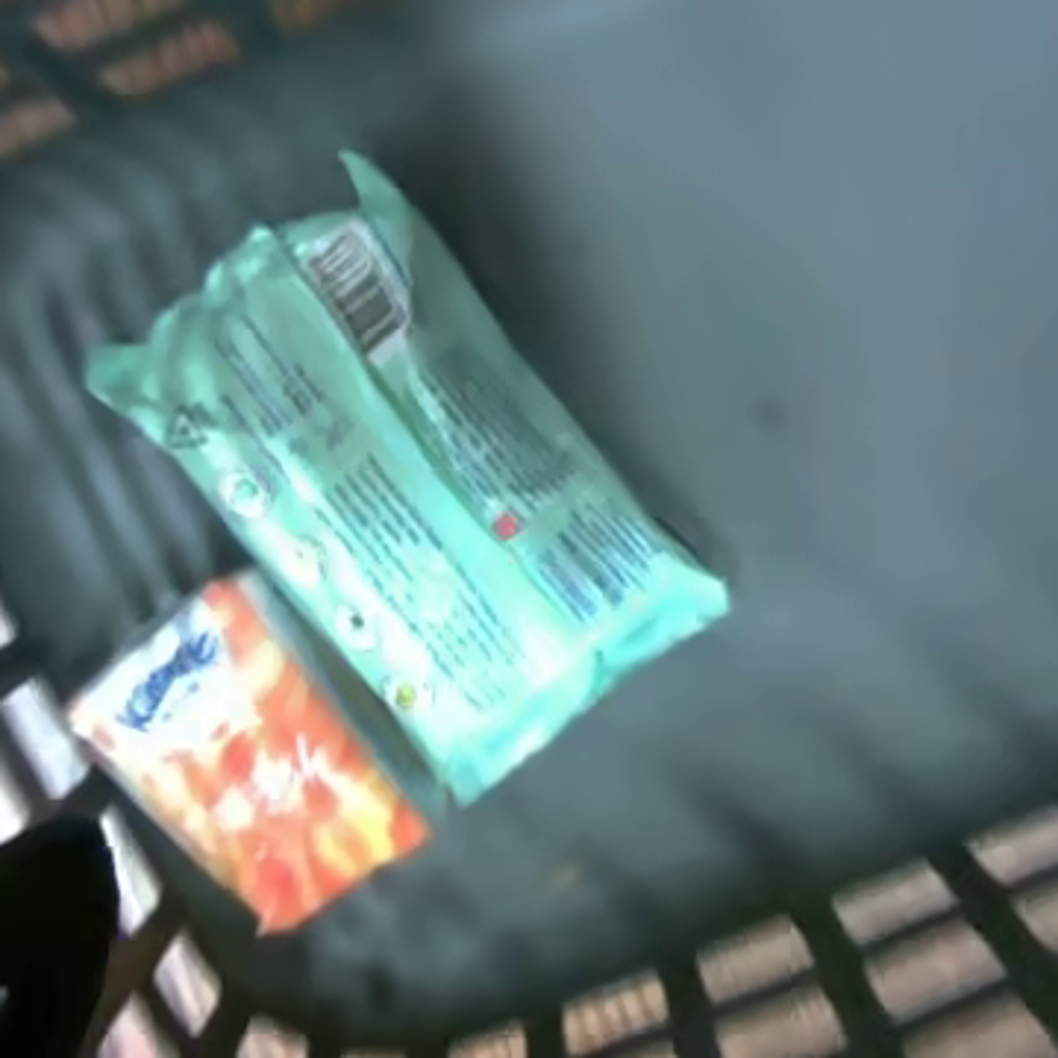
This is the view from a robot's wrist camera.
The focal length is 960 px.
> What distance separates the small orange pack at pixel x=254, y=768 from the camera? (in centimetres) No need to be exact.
21
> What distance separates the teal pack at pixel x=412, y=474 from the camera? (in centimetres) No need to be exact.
21
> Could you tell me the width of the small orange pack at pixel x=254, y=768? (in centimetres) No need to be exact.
5
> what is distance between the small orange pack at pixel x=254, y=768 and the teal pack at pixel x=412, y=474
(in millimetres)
75
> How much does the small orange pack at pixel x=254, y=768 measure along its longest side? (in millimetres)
73
